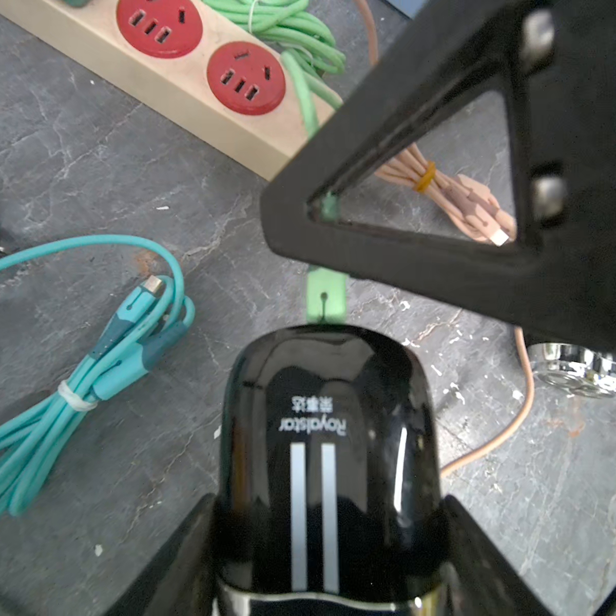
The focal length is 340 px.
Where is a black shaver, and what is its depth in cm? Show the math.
Location: (329, 427)
Endpoints: (221, 471), (437, 469)
Apparent size = √((437 - 221)² + (471 - 469)²) = 216 px
Real size ≈ 5.1 cm
Distance = focal length · real size / apparent size = 340 · 5.1 / 216 = 8.0 cm
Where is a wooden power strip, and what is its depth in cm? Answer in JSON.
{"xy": [170, 80], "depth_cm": 15.8}
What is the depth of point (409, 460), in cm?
7.8
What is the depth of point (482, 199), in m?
0.192
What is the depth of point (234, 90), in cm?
16.2
